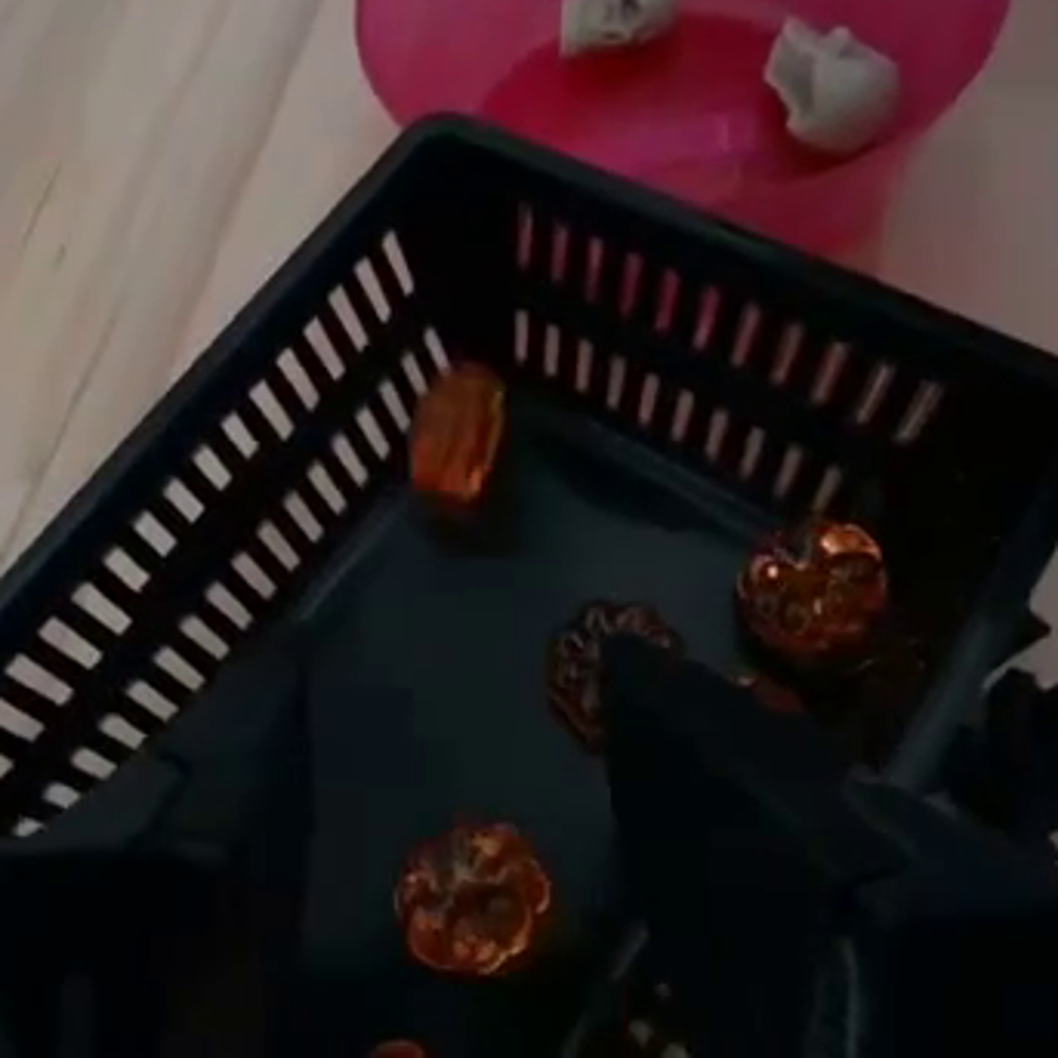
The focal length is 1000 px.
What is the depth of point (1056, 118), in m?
0.205
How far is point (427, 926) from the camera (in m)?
0.144
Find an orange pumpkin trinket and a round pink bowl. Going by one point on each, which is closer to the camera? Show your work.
Orange pumpkin trinket: pixel (470, 899), depth: about 14.4 cm
Round pink bowl: pixel (664, 112), depth: about 21.6 cm
Compare the depths: 14.4 < 21.6
Closer to the camera: orange pumpkin trinket
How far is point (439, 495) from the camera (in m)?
0.181
